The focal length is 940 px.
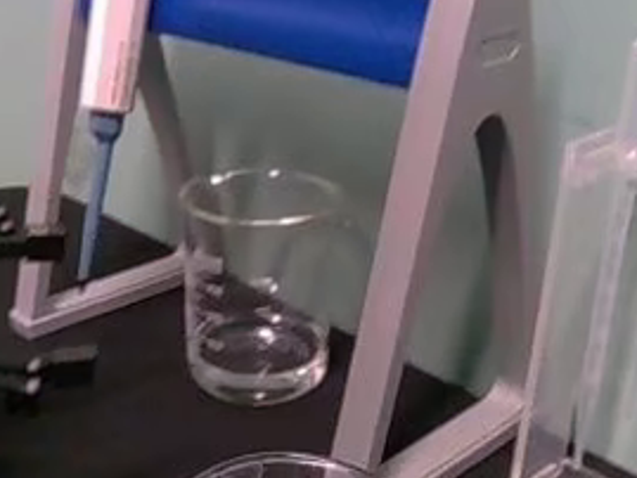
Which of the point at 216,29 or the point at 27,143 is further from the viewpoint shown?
the point at 27,143

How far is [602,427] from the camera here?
0.500 m

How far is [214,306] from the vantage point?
0.521m

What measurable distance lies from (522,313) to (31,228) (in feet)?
0.821

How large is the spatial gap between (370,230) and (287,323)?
9.5 cm

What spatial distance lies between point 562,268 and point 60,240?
8.86 inches

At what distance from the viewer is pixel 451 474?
0.473 metres

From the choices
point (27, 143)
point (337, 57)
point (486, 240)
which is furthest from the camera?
point (27, 143)

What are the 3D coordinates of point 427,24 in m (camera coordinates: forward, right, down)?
(0.387, 0.043, -0.086)

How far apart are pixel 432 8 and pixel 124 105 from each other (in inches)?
7.84

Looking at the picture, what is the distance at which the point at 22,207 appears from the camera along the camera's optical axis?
0.802 metres

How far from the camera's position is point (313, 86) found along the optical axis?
1.953ft

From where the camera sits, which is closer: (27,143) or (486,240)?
(486,240)

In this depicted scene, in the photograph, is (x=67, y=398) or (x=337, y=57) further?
(x=67, y=398)

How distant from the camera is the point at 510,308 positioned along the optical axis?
1.619ft

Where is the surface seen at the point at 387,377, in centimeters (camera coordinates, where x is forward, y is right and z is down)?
(40.8, 3.0, 6.1)

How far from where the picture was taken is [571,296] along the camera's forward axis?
42.6 cm

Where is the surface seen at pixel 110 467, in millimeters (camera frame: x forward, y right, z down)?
(472, -109, 119)

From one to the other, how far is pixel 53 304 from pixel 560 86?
1.137 feet

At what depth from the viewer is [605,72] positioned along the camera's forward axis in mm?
457

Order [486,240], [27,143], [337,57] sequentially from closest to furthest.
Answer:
[337,57] < [486,240] < [27,143]

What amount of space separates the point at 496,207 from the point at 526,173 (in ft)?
0.075

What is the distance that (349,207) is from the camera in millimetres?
601
